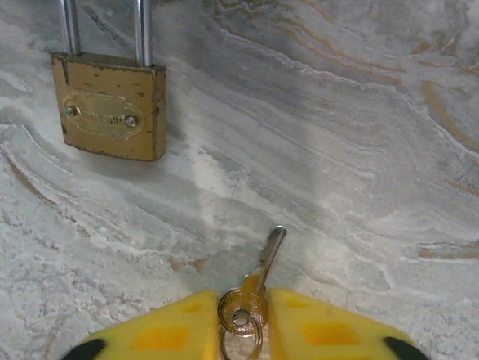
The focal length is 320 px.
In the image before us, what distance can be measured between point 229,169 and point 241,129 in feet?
0.041

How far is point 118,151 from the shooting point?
90mm

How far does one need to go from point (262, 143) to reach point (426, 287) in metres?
0.064

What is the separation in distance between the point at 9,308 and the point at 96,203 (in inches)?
1.76

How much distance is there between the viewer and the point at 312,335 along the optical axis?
0.235 ft

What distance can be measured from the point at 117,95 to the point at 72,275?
0.059 m

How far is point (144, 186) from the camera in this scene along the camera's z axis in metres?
0.100

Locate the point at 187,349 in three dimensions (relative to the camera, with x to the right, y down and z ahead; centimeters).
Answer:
(-1.0, 3.3, 6.1)

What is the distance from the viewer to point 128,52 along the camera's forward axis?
0.104 meters

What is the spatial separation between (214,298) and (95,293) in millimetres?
42

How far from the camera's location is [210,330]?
6.9cm

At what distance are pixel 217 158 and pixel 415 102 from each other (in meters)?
0.062

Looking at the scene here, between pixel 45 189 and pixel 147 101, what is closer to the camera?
pixel 147 101

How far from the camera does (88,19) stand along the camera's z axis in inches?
4.16

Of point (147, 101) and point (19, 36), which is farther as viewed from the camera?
point (19, 36)

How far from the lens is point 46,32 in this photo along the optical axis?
0.107 m

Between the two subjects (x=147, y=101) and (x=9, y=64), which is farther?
(x=9, y=64)

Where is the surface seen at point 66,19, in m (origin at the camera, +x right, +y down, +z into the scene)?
(-0.044, -0.041, 0.082)

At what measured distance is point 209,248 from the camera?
0.097 metres

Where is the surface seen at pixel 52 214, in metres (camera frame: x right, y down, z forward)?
(-0.061, 0.011, 0.103)

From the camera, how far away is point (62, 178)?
4.06 inches
